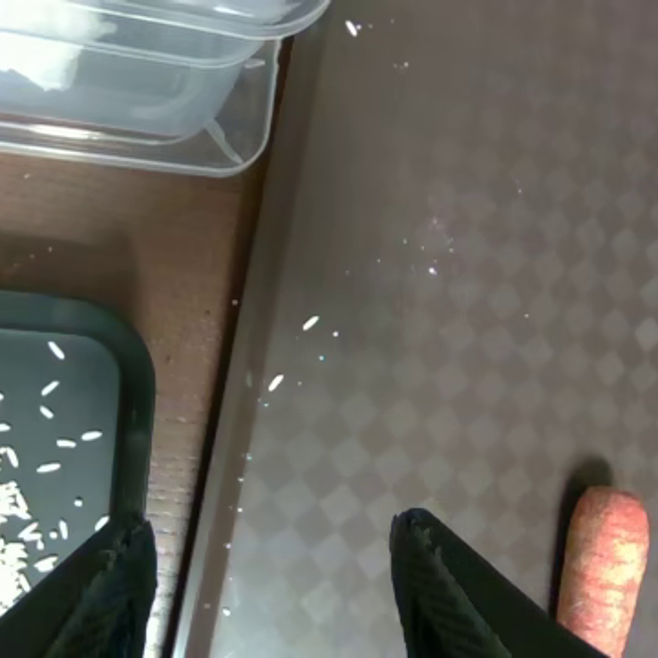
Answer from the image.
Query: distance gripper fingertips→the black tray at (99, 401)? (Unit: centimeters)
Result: The distance separating the black tray at (99, 401) from the fingertips is 11.8 centimeters.
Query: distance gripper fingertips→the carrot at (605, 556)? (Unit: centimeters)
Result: The distance separating the carrot at (605, 556) from the fingertips is 18.2 centimeters.
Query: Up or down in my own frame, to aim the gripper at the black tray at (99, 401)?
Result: For pointing at the black tray at (99, 401), the required vertical shift in the gripper frame is down.
